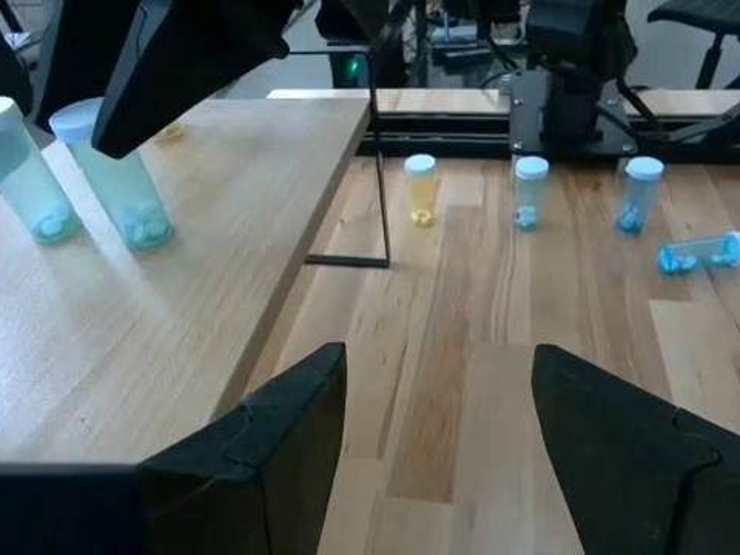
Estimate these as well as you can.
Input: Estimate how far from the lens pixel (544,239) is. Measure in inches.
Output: ~16.8 inches
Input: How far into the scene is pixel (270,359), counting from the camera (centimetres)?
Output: ~36.6 centimetres
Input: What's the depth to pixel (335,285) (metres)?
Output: ~0.416 metres
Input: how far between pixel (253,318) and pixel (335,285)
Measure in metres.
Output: ~0.223 metres
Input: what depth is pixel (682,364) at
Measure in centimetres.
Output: ~31.8 centimetres
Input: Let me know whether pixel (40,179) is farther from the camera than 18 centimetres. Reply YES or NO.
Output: YES
